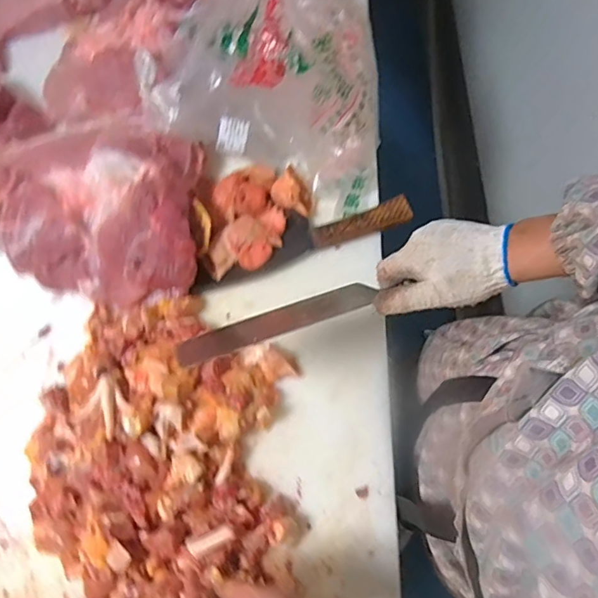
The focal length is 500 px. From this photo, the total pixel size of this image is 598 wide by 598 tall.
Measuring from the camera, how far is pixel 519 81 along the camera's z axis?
116.7 centimetres

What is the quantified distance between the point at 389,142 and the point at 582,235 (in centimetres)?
128.3

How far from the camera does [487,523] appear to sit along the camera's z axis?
38.6cm

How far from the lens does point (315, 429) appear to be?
0.684 meters

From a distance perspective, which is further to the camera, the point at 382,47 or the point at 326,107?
the point at 382,47

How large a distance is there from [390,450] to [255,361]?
22.3cm

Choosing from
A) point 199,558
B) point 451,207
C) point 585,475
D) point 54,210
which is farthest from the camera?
point 451,207

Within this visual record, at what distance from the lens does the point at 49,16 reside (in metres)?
0.873

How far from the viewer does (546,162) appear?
106.3 centimetres

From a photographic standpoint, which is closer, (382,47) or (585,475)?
(585,475)

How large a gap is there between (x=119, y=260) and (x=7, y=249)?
172 millimetres

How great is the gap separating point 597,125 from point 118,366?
0.901m

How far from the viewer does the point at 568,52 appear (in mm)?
973

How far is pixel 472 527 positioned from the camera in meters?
0.406

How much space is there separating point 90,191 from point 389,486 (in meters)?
0.568

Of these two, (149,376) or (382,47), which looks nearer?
(149,376)

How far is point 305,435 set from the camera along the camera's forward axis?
0.683 m

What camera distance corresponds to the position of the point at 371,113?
755 mm

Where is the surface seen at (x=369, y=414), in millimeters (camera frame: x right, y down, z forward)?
(98, 162, 693)

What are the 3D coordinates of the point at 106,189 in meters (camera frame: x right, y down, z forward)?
(-0.262, -0.148, 0.696)

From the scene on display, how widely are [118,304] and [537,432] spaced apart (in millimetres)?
580

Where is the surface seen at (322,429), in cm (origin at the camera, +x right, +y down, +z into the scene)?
(3.2, 18.1, 68.4)

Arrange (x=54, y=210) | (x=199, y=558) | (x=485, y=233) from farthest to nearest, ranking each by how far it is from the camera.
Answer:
(x=54, y=210) → (x=199, y=558) → (x=485, y=233)
